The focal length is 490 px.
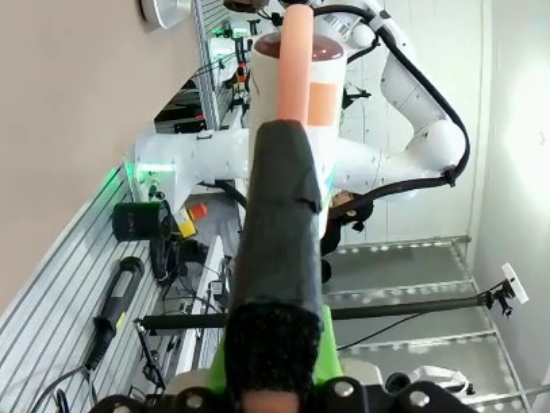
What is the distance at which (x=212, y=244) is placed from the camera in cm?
137.4

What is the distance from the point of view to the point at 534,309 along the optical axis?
138.91 inches

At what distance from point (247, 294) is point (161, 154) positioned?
3.266 ft

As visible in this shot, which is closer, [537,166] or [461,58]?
[537,166]

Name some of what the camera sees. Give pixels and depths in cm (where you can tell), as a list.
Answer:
- black-wrapped pink handle (272, 242): 10.3 cm
- white cylinder (316, 84)

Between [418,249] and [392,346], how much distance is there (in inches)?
47.12

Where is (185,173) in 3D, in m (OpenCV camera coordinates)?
(-0.198, -0.074, 1.068)

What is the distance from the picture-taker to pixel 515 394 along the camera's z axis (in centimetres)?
358.7

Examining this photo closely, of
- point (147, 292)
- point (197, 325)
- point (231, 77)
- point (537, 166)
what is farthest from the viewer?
point (537, 166)

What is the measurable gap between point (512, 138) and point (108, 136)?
12.643 feet

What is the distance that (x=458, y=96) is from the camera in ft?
13.78

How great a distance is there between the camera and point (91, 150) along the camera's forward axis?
52.6 centimetres

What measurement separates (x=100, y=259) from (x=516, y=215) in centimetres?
376.9

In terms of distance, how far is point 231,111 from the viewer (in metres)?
2.62

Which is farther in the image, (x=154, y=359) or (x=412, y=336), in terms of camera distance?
(x=412, y=336)

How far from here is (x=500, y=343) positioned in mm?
4129

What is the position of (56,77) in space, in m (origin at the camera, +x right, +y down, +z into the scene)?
(-0.218, -0.130, 0.443)

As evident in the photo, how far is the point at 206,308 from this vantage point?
1.19 meters
